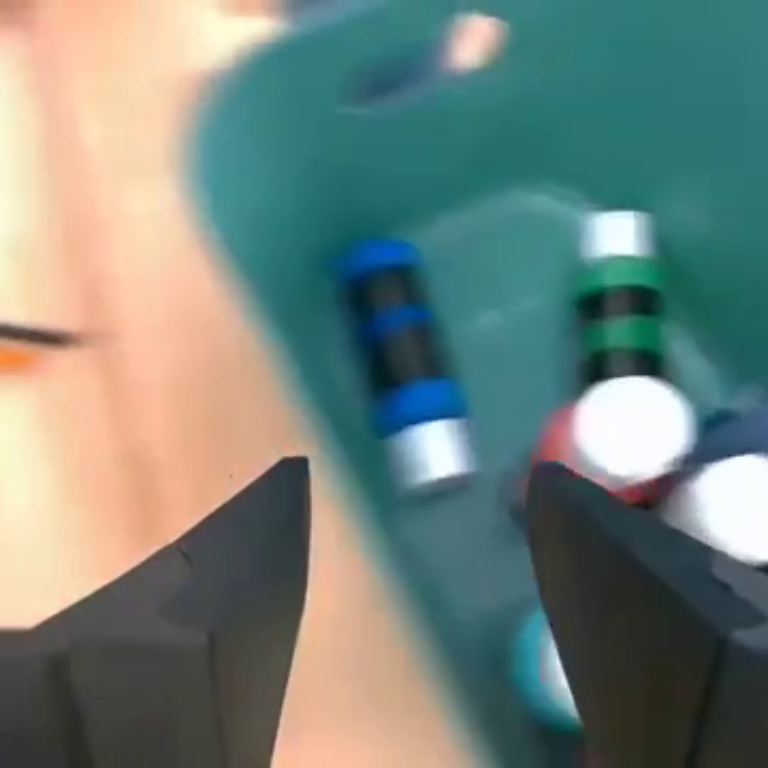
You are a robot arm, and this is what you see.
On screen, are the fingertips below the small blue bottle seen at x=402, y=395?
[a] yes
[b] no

a

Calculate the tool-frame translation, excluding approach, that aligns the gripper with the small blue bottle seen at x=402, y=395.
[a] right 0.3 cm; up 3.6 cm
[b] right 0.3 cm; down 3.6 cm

b

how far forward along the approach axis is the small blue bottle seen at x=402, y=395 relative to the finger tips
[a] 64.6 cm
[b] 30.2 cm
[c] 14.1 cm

c

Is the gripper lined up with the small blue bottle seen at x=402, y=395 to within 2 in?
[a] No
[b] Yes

b

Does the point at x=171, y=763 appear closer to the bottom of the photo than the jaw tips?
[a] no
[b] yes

b

